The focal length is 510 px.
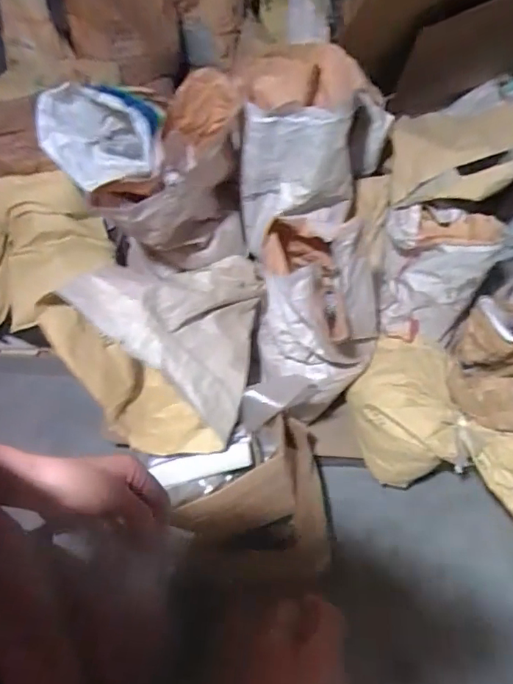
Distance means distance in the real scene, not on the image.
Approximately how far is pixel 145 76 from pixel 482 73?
125.5cm

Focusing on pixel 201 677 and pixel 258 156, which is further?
pixel 258 156

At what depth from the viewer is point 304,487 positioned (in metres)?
1.21

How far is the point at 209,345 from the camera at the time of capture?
3.693ft

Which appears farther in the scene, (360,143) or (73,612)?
(360,143)

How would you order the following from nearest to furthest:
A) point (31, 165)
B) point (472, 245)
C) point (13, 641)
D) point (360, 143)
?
point (13, 641), point (472, 245), point (360, 143), point (31, 165)

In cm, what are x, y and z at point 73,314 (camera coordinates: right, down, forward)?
(-37.0, -5.6, 101.8)

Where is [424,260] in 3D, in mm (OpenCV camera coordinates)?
(419, -202, 1291)

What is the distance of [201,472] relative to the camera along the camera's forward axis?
1049 mm

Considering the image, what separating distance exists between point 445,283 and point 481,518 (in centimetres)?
64.1

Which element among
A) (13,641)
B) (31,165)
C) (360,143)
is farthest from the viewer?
(31,165)

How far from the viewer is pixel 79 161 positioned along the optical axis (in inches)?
56.42

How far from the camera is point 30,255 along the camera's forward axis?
1.68 m

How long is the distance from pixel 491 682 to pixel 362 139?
1.39m

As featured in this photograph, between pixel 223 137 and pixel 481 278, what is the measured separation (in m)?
0.72

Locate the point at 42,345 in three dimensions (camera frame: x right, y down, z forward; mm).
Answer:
(-654, 12, 1534)

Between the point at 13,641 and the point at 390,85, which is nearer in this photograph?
the point at 13,641

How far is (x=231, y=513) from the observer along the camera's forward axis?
1031mm

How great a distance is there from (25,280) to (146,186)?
0.77 metres

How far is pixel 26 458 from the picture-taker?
1.488 ft

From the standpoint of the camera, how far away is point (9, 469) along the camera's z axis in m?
0.44

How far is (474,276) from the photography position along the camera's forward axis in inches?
50.41

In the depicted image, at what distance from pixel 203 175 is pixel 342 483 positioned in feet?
2.99
